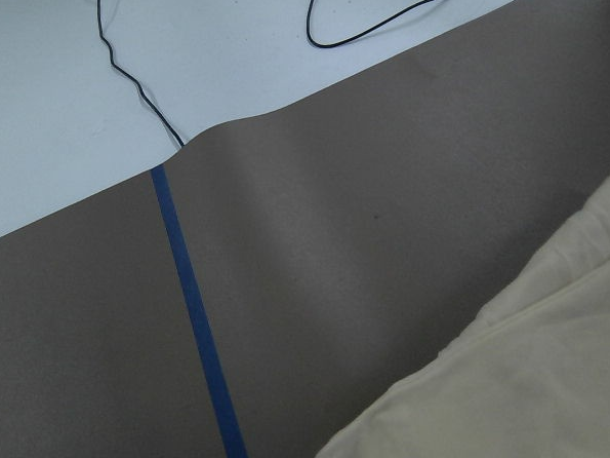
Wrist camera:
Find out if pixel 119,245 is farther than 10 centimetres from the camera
yep
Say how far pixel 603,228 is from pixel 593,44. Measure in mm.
Roughly 145 millimetres.
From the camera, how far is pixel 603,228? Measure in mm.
Somewhere near 240 millimetres.
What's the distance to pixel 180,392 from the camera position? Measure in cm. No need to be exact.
Roughly 26 centimetres from the viewpoint.
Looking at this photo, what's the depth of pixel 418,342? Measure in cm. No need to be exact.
24 centimetres.
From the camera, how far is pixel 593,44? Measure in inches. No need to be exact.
About 12 inches from the camera.
